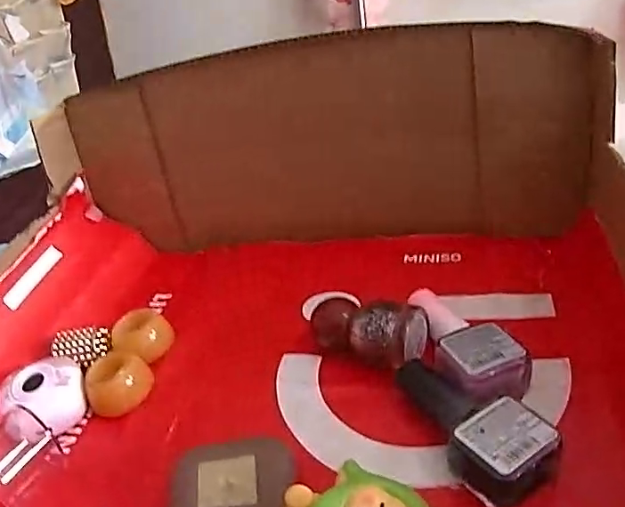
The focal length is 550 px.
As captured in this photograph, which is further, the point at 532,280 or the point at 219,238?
the point at 219,238

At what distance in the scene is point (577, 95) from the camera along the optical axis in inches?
11.09

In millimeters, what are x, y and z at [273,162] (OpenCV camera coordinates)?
(-26, -60, 353)

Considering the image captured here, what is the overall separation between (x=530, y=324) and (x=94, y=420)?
0.750 ft

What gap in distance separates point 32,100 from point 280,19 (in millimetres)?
633

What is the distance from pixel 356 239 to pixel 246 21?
1.14 metres

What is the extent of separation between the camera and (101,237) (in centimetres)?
38.3

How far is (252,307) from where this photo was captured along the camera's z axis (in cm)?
31.6

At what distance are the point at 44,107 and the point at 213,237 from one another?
0.83 metres

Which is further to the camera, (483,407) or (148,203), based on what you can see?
(148,203)

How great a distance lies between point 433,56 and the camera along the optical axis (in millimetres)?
296

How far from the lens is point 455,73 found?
297 millimetres

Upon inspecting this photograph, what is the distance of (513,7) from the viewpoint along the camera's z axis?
116.0 cm

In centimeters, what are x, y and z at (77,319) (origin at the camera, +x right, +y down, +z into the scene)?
(-15.0, 3.6, 32.3)

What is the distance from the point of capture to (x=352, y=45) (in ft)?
1.00

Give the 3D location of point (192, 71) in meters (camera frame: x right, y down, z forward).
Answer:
(-0.078, -0.119, 0.334)

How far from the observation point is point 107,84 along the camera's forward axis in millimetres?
353

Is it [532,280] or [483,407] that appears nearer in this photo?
[483,407]

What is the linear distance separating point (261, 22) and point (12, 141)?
67.8 cm

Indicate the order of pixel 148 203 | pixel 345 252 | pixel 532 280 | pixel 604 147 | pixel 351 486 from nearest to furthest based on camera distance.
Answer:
pixel 351 486 < pixel 604 147 < pixel 532 280 < pixel 345 252 < pixel 148 203

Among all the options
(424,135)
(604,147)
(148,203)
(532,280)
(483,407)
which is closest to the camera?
(483,407)

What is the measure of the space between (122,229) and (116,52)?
1245 millimetres

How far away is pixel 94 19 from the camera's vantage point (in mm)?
1326
